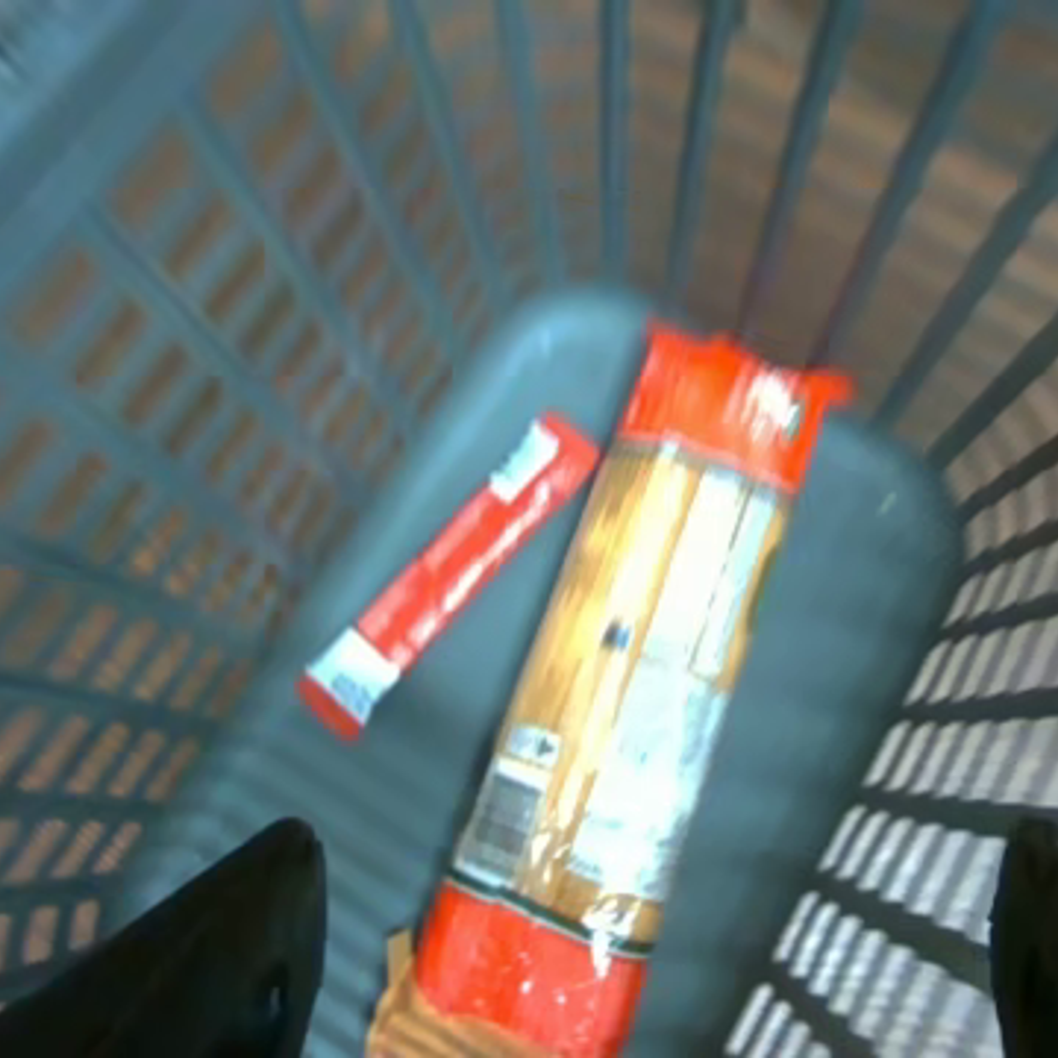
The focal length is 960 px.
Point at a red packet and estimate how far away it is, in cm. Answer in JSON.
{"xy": [368, 656], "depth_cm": 38.8}
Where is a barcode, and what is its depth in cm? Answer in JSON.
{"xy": [501, 827], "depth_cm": 36.2}
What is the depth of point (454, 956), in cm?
35.2
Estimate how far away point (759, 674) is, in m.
0.400
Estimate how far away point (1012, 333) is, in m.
0.318
